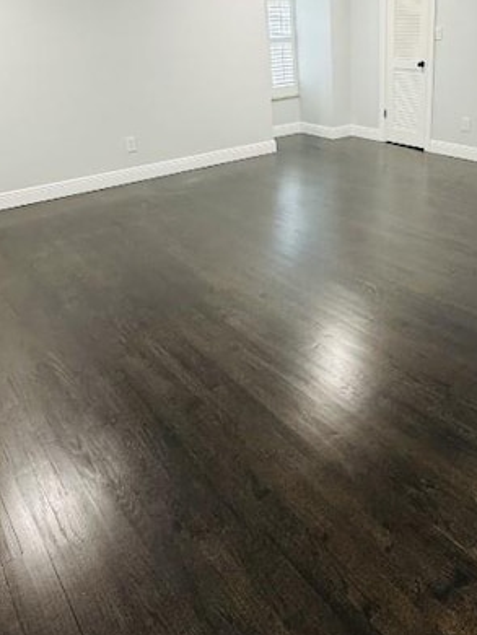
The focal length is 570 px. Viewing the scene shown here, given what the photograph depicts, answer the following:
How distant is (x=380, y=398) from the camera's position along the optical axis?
2426 millimetres

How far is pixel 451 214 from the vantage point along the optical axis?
4.28 m

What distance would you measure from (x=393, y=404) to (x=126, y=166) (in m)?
4.24

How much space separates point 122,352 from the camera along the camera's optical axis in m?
2.96

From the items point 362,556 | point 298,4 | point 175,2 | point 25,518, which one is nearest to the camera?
point 362,556

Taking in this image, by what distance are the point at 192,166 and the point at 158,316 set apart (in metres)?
3.24

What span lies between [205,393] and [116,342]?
685mm

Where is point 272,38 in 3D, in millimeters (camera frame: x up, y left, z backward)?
(3543, -441, -6797)

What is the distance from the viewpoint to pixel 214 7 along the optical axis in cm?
553

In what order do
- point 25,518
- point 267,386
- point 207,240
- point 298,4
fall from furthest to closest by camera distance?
1. point 298,4
2. point 207,240
3. point 267,386
4. point 25,518

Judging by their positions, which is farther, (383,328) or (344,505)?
(383,328)

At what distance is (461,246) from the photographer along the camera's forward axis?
3701 millimetres

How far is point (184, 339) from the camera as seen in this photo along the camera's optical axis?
300 cm

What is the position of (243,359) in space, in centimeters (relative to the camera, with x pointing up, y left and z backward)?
(-17, -5, -279)

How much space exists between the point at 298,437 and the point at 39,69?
13.9ft

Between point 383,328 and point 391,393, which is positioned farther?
point 383,328

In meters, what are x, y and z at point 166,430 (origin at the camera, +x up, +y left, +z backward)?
(-0.42, 0.26, -2.41)

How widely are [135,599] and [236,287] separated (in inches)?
76.9

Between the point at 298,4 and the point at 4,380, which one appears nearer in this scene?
the point at 4,380

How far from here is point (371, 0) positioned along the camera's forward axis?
6.04 m

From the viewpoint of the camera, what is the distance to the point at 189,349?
2.91 m

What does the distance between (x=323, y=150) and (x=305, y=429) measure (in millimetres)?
4821

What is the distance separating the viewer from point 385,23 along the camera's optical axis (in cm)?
597
